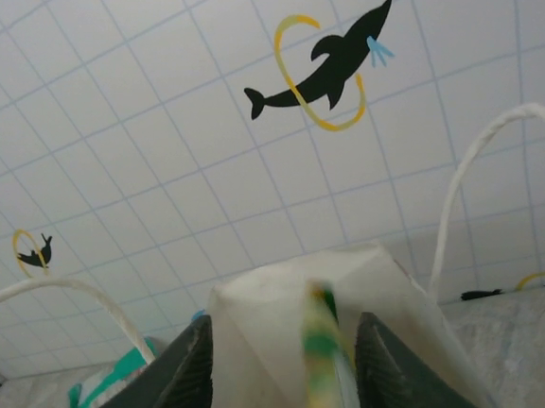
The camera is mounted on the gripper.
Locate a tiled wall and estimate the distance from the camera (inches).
(161,113), 17.2 inches
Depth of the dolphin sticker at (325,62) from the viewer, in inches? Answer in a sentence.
The depth is 14.9 inches.
